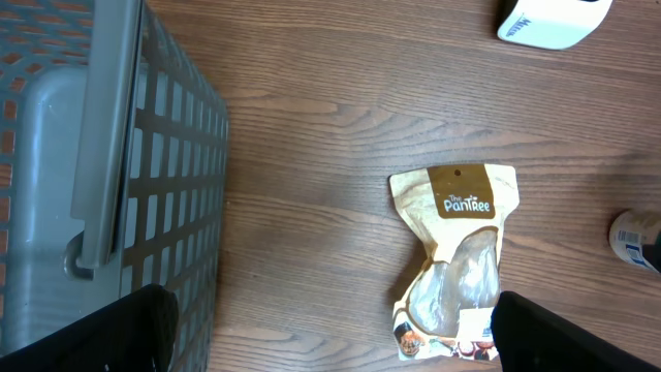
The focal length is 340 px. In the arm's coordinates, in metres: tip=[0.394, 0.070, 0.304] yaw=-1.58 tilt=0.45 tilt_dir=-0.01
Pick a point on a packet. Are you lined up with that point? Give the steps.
Packet: pixel (455, 199)
Going straight down, the gripper lands at: (331, 212)
Offset right in the picture ≈ 0.139 m
Offset up in the picture ≈ 0.019 m
Picture right, in the arm's axes = (cos(yaw), sin(yaw)) = (cos(-1.58), sin(-1.58)) = (-0.009, -1.000)
Picture up, in the arm's axes = (-sin(yaw), cos(yaw)) = (1.000, -0.009)
Move = offset right × picture right + offset up × picture up = 0.139 × (-0.009, -1.000) + 0.019 × (1.000, -0.009) = (0.018, -0.139) m
Goal = tip + move = (0.394, 0.070) + (0.018, -0.139) = (0.412, -0.069) m
Distance to move = √(0.018² + (-0.139)²) = 0.140 m
Lined up (within 0.02 m)? 0.140 ≥ 0.02, so no
